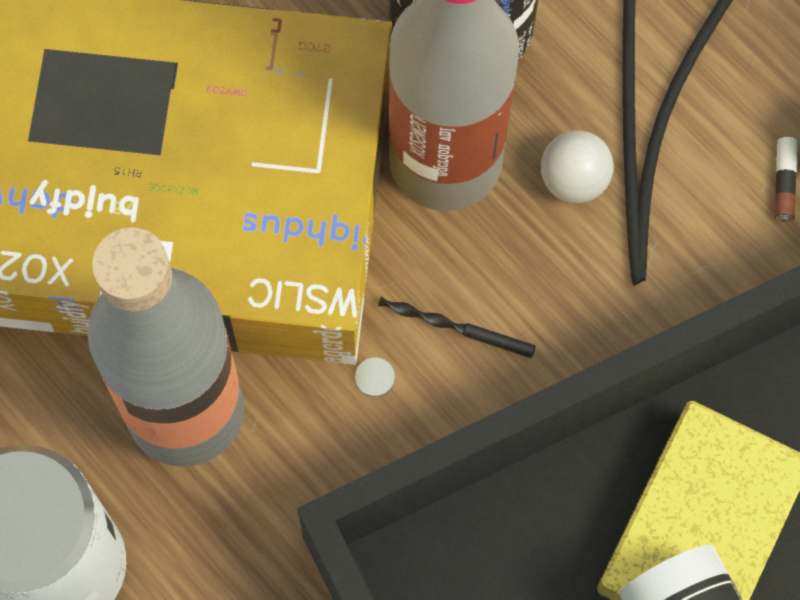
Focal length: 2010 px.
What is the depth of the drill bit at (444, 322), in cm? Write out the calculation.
True size ~ 8.3 cm
Edge pixels: (379, 301), (533, 351)
Apparent size = sqrt((533 - 379)**2 + (351 - 301)**2) = 162 px
Depth = focal length * true size / apparent size = 2010 * 8.3 / 162 = 103.0 cm
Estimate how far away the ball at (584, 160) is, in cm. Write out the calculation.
True size ~ 3.7 cm
Edge pixels: (547, 186), (606, 146)
Apparent size = sqrt((606 - 547)**2 + (186 - 146)**2) = 71 px
Depth = focal length * true size / apparent size = 2010 * 3.7 / 71 = 104.7 cm
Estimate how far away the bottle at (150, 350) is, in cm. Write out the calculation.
True size ~ 5.8 cm
Edge pixels: (102, 375), (221, 316)
Apparent size = sqrt((221 - 102)**2 + (375 - 316)**2) = 133 px
Depth = focal length * true size / apparent size = 2010 * 5.8 / 133 = 87.7 cm
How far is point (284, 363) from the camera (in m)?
1.03
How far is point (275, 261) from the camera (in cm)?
98.0
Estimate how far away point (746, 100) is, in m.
1.07
